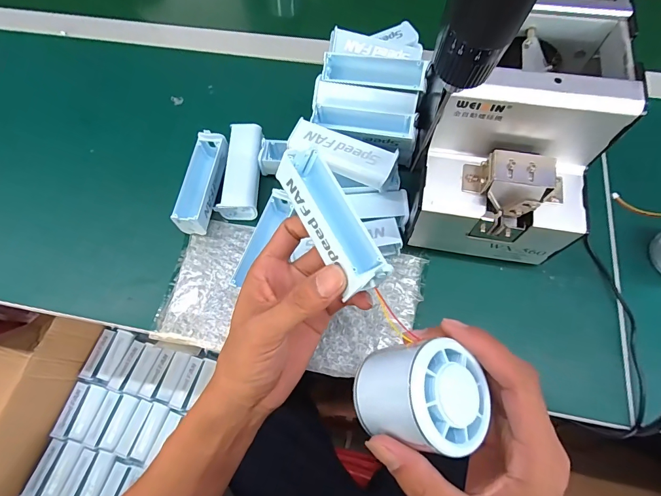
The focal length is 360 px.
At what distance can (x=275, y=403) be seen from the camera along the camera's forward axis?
0.271 meters

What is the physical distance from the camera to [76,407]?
2.392 feet

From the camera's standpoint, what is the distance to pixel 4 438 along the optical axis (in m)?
0.618

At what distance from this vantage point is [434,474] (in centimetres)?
19.1

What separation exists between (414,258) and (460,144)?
0.110 metres

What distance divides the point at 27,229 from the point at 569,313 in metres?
0.792

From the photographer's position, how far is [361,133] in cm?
35.0

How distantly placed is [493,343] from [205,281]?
25.6 centimetres

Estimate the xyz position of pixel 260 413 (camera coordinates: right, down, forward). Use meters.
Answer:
(-0.051, 0.122, 0.269)

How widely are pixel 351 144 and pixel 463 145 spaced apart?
0.097 metres

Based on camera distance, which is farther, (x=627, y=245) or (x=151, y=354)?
(x=151, y=354)

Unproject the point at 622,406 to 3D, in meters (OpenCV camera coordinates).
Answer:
(0.236, 0.128, 0.295)

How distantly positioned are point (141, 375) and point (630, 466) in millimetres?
926

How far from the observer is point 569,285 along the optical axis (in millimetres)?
333

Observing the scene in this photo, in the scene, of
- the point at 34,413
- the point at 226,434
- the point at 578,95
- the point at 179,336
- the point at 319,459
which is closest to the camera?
the point at 578,95

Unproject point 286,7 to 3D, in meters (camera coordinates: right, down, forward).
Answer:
(-0.069, -0.382, 0.580)

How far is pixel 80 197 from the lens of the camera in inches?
26.15

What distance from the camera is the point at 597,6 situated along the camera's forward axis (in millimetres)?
265

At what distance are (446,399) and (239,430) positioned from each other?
0.158 meters

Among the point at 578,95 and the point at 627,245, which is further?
the point at 627,245

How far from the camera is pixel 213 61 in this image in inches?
23.26

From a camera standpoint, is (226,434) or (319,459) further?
(319,459)

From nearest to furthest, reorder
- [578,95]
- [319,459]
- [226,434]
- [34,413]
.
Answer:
[578,95] → [226,434] → [319,459] → [34,413]
